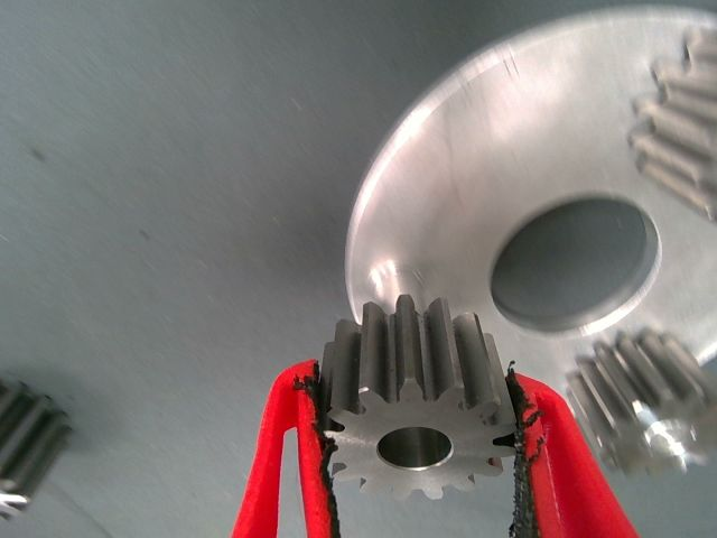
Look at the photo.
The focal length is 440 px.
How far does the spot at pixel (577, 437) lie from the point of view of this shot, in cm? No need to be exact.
7 centimetres.
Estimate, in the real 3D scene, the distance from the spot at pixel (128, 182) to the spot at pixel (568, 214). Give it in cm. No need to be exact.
13 centimetres.
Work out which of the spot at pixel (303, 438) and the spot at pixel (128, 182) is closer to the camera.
The spot at pixel (303, 438).
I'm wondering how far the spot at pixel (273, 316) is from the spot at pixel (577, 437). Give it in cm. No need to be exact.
10 centimetres.
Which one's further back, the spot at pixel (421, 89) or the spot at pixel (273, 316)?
The spot at pixel (273, 316).
